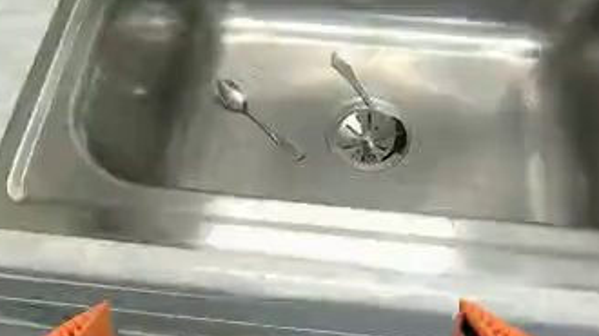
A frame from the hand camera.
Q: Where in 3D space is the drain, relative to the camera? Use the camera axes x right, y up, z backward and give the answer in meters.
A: [0.121, 0.101, -0.575]
